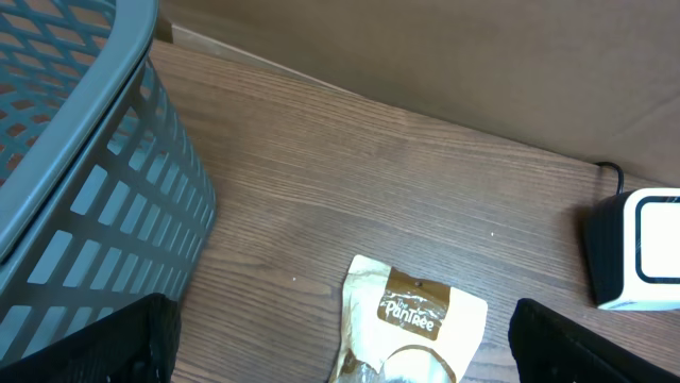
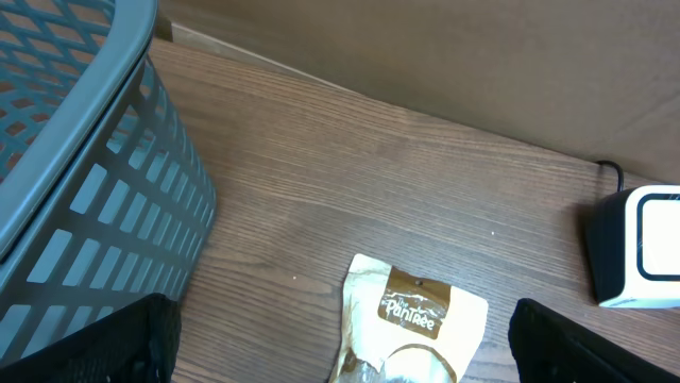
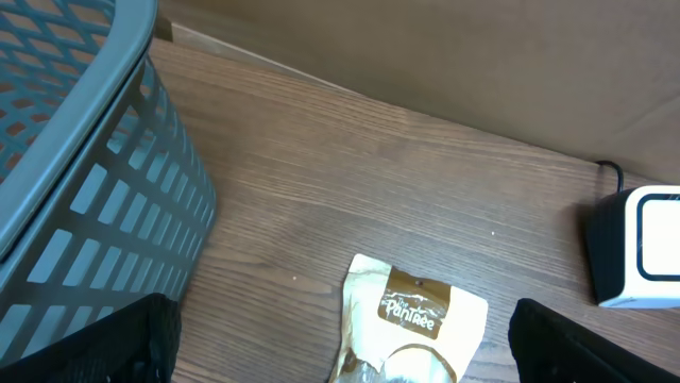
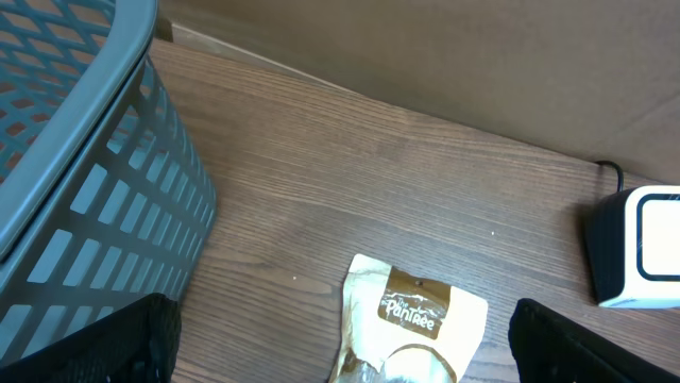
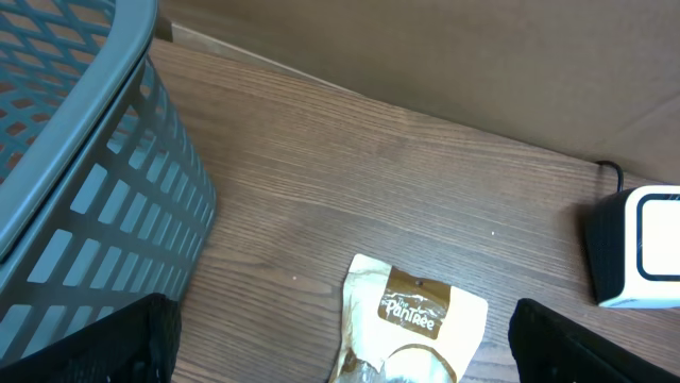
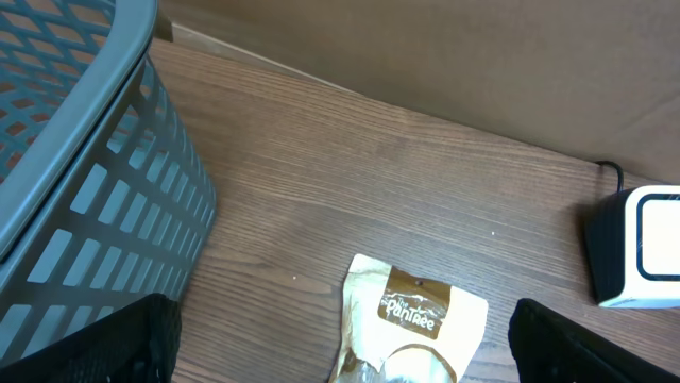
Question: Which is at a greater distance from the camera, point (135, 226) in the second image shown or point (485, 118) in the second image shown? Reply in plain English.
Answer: When point (135, 226) in the second image shown and point (485, 118) in the second image shown are compared by camera distance, the farther is point (485, 118) in the second image shown.

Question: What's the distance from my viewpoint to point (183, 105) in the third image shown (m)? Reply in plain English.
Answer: The image puts point (183, 105) in the third image shown at a depth of 0.469 m.

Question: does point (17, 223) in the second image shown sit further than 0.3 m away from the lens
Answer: no

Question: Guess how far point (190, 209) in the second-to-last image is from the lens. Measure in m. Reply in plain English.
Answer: The camera depth at point (190, 209) in the second-to-last image is 0.308 m.

